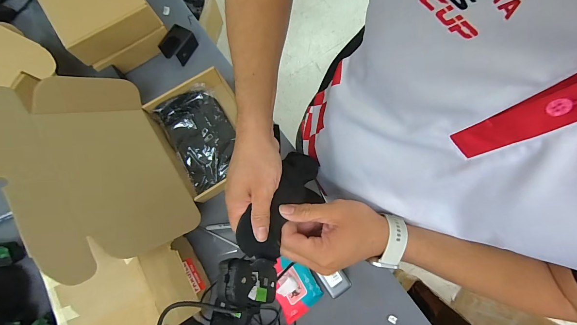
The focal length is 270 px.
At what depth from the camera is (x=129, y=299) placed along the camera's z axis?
478 mm

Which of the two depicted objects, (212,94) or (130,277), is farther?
(212,94)

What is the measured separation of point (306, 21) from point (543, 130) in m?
1.62

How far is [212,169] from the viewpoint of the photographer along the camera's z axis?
0.66 m

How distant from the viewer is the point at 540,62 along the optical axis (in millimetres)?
149

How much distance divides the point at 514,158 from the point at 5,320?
91.1cm

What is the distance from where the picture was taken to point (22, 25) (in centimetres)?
76.8

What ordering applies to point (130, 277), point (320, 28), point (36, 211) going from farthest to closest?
point (320, 28) > point (130, 277) > point (36, 211)

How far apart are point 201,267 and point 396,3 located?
0.61 m

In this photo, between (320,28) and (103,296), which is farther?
(320,28)

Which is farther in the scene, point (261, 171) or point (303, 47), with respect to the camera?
point (303, 47)

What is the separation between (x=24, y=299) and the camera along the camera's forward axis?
24.14 inches

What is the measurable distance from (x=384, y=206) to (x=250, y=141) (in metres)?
0.17

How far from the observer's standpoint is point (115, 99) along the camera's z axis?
0.59 meters

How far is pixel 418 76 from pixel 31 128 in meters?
0.62

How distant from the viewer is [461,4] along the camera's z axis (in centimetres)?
16.6

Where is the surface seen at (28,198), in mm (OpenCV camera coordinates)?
(-406, 57, 428)

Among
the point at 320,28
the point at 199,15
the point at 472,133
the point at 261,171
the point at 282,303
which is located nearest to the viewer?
the point at 472,133

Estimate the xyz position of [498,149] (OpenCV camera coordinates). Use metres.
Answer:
(0.147, -0.009, 0.189)

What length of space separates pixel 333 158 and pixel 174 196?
1.266 feet

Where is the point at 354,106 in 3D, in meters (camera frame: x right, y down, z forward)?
(0.074, -0.063, 0.306)

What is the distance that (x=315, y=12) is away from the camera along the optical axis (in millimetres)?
1553

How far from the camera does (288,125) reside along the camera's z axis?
4.716 feet
